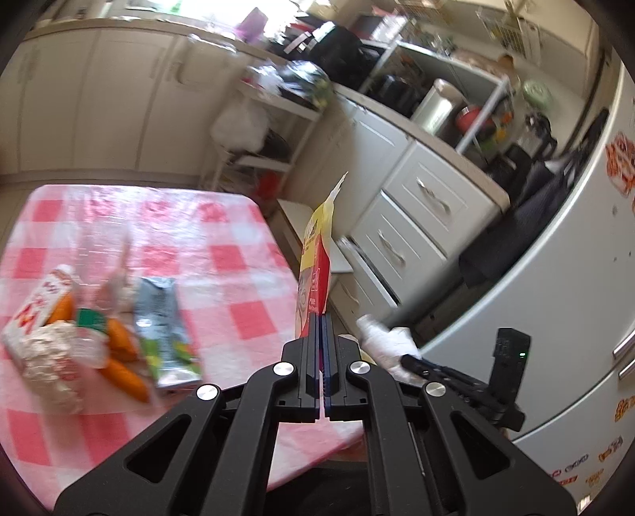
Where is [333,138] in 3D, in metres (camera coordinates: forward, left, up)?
(0.963, -0.079, 0.511)

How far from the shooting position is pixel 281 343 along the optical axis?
311 mm

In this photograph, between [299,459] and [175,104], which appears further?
[175,104]

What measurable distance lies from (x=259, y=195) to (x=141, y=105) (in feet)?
2.43

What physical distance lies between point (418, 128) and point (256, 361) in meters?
0.80

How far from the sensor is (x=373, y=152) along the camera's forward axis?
82.8cm

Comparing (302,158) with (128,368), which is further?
(302,158)

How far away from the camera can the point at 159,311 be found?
0.21 meters

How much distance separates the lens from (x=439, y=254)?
0.67 meters

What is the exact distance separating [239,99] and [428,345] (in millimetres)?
1046

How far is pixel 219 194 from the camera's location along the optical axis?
0.47 metres

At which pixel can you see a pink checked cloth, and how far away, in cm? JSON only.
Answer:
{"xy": [222, 254], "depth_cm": 37.2}

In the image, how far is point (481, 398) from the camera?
0.544 feet

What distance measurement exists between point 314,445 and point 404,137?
86.3 centimetres

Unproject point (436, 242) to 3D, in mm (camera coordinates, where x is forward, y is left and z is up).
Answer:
(674, -364, 47)

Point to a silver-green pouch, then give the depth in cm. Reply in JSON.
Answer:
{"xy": [163, 326], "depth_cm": 20.4}

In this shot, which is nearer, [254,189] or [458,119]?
[458,119]

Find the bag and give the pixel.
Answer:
(381,341)

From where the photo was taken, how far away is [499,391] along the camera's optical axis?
17.0 cm

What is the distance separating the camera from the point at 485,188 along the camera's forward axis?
54.0 centimetres

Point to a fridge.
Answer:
(576, 278)
